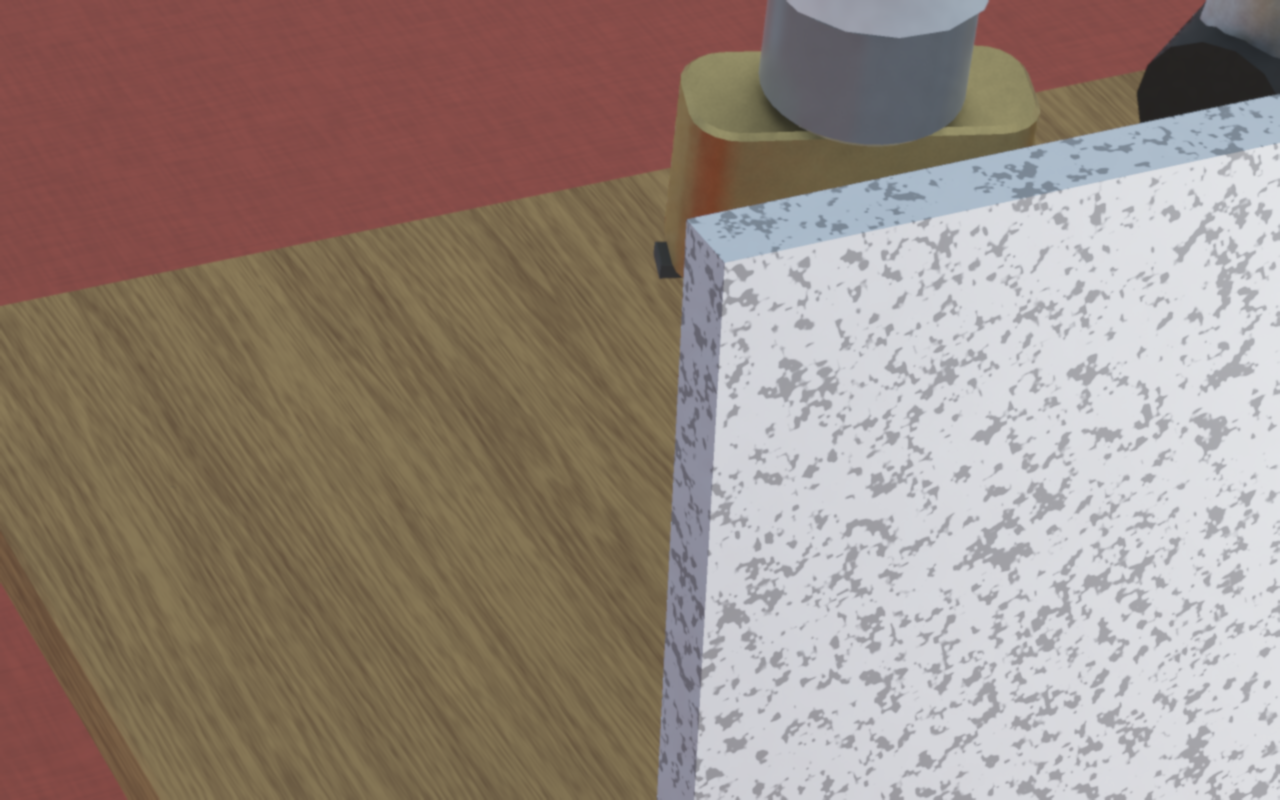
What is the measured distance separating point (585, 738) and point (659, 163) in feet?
5.44

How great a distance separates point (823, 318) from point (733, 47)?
2376 mm

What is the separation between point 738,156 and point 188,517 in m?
0.43

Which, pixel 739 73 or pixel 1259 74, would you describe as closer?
pixel 739 73

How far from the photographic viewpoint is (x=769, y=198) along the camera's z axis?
1.41m

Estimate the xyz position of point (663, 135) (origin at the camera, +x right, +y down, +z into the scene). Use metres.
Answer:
(0.017, -0.189, 3.318)

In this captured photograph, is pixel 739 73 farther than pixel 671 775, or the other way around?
pixel 739 73

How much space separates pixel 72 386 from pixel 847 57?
54.5 cm

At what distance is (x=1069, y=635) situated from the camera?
115.5 cm

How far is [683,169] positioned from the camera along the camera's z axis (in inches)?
55.85

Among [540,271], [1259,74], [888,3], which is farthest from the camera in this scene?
[540,271]

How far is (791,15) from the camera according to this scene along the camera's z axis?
1.38m

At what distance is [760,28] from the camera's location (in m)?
3.45

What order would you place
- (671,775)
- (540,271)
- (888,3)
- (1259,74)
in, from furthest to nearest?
(540,271) > (1259,74) > (888,3) > (671,775)

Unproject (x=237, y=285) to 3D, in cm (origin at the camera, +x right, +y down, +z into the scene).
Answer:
(-16.4, -4.7, 189.5)

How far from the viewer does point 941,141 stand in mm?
1409

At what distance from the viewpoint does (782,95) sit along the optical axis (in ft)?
4.58

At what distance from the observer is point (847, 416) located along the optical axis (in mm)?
1084

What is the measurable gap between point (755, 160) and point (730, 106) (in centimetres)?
1.9

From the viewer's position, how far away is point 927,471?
3.624 ft

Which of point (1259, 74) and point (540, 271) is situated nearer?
point (1259, 74)

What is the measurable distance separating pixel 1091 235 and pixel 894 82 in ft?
0.98

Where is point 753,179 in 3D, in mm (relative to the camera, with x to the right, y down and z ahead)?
(34, -67, 1407)
